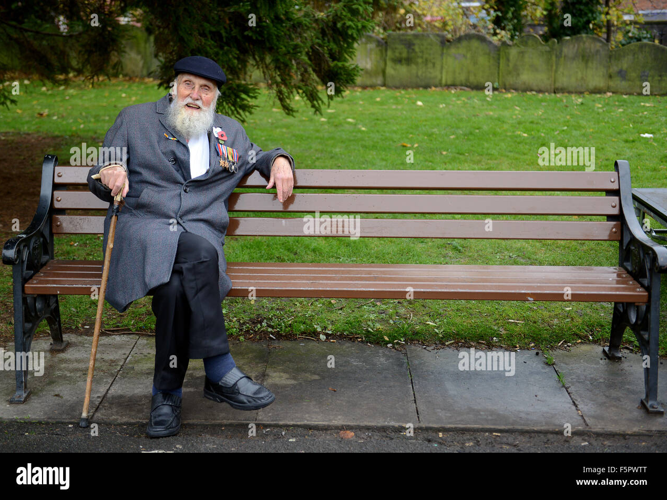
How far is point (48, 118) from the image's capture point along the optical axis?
10887mm

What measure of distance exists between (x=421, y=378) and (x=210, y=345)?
1.18 meters

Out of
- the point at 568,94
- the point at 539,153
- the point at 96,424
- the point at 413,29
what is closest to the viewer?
the point at 96,424

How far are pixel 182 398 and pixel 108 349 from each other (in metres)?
0.80

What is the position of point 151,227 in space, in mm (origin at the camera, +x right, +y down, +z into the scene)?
(-872, -107, 3437)

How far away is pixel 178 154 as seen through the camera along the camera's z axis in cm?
369

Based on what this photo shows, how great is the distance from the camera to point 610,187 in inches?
155

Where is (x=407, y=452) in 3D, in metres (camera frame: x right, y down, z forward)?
(0.32, 0.88, 3.12)

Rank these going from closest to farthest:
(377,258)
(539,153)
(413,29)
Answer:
(377,258), (539,153), (413,29)

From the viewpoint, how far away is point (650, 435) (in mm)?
3263

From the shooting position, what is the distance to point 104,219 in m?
3.83

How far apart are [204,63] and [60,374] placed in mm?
1810

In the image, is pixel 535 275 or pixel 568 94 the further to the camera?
pixel 568 94

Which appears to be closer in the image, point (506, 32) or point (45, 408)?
point (45, 408)

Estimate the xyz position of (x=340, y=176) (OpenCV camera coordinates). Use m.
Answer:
(0.04, -0.41, 3.98)

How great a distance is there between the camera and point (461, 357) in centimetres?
408

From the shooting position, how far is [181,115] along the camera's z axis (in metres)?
3.69

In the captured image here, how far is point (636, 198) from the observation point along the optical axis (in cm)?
561

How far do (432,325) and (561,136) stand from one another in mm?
5448

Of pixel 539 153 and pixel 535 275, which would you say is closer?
pixel 535 275

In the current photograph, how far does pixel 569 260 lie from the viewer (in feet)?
18.2

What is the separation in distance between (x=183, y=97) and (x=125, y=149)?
0.40 m

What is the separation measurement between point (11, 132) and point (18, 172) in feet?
7.57
